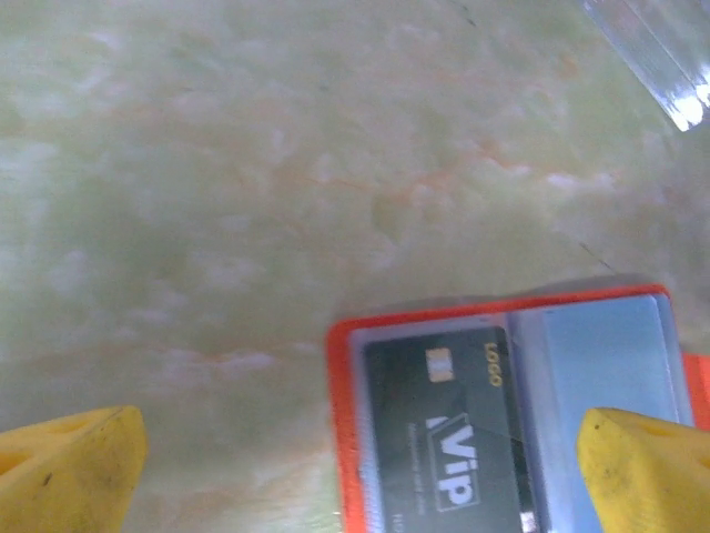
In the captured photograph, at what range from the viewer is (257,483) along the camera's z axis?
143mm

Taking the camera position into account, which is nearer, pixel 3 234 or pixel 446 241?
pixel 3 234

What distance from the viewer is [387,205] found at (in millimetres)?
170

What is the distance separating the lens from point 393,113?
0.178 meters

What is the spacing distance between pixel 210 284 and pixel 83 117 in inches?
2.85

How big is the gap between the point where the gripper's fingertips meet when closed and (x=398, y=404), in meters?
0.056

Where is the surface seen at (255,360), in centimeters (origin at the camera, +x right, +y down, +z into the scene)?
(-3.4, 3.2, 14.9)

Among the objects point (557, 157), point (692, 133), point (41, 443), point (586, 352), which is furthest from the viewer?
point (692, 133)

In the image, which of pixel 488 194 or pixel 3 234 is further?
pixel 488 194

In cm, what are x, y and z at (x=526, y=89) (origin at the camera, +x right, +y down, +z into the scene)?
(7.8, -8.0, 19.6)

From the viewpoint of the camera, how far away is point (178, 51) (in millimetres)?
160

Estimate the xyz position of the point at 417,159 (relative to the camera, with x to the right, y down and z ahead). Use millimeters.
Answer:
(25, -43, 177)

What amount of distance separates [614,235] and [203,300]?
176mm

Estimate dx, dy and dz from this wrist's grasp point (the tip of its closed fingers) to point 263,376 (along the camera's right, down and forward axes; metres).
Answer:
(-0.032, 0.008, 0.053)

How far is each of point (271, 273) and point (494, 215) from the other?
0.094 meters

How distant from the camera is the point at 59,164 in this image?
0.144 metres

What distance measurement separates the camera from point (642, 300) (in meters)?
0.174

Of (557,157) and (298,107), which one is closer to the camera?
(298,107)

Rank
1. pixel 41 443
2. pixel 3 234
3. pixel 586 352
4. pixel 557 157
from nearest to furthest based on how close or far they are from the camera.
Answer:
pixel 41 443 < pixel 3 234 < pixel 586 352 < pixel 557 157

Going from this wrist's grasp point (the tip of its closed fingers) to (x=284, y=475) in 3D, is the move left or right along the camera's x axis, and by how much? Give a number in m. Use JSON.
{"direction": "left", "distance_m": 0.025}

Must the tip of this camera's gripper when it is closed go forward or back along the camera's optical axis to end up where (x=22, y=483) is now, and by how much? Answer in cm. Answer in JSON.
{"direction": "back", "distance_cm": 3.2}

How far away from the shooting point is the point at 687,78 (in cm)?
22.2

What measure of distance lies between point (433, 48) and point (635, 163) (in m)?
0.110

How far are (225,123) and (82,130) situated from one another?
48 mm

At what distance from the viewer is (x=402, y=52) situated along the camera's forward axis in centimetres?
18.3

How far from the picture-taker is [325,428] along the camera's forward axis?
0.494 ft

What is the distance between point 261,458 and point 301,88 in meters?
0.136
